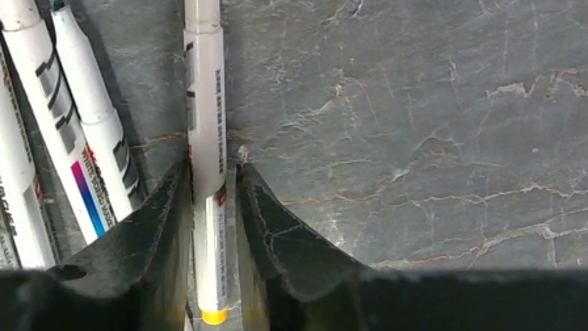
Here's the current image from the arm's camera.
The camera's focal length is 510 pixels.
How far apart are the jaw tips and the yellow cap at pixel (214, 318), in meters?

0.050

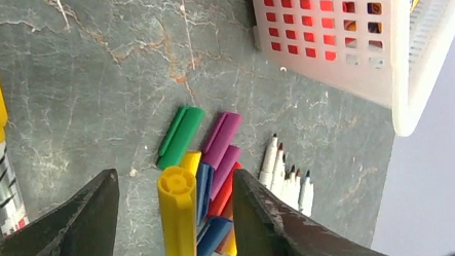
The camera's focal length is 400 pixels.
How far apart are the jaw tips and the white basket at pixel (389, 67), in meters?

0.137

